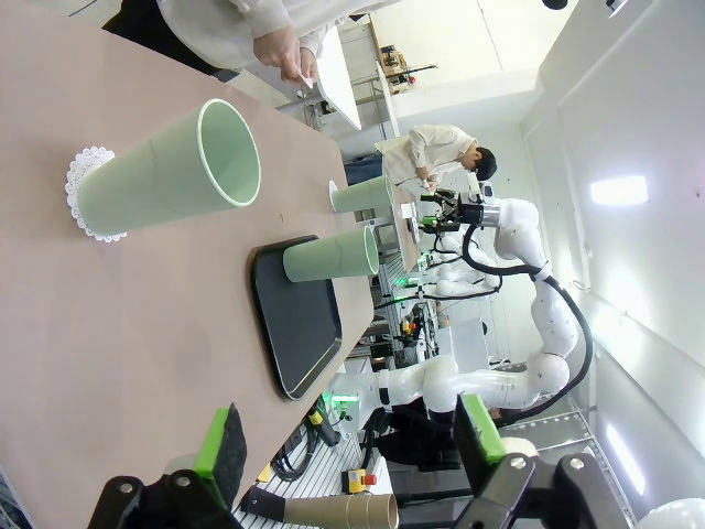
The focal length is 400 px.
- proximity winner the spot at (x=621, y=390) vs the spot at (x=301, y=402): spot at (x=301, y=402)
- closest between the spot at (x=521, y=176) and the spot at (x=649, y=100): spot at (x=649, y=100)
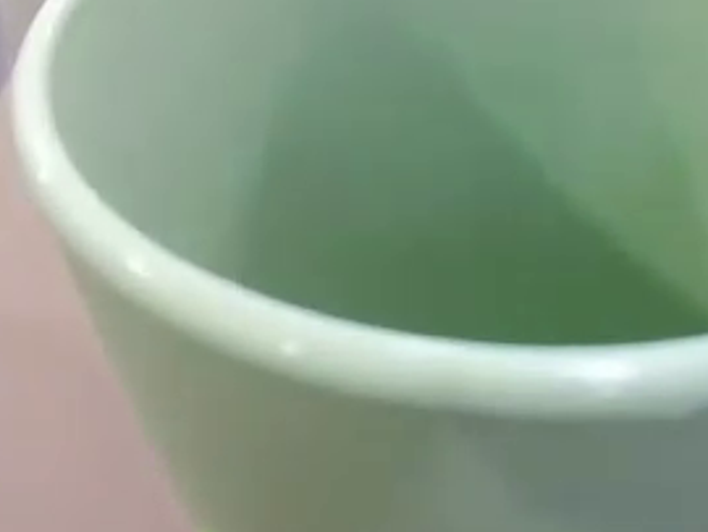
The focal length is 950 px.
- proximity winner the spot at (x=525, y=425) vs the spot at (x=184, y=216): spot at (x=525, y=425)
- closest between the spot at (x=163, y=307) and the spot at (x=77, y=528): spot at (x=163, y=307)
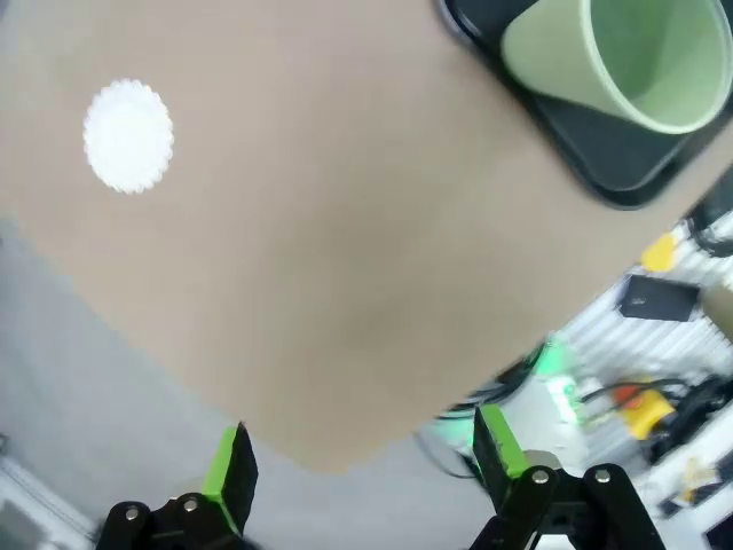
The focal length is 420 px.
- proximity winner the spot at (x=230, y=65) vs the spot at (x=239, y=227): spot at (x=230, y=65)
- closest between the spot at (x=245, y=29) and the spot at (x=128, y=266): spot at (x=245, y=29)
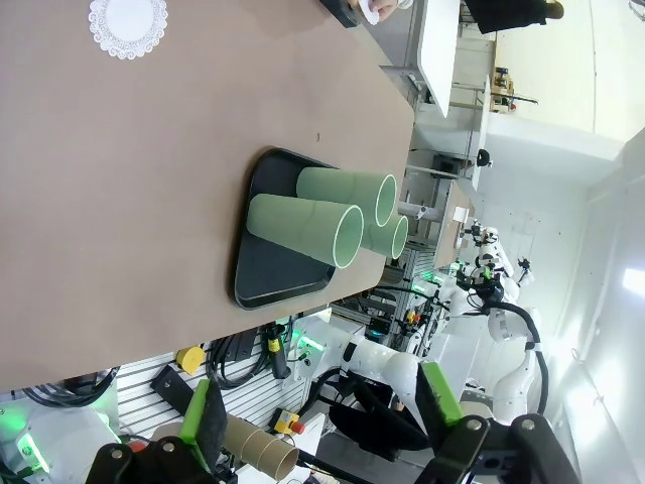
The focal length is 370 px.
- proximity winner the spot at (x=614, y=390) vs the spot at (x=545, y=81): spot at (x=614, y=390)
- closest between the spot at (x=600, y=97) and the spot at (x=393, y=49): spot at (x=393, y=49)
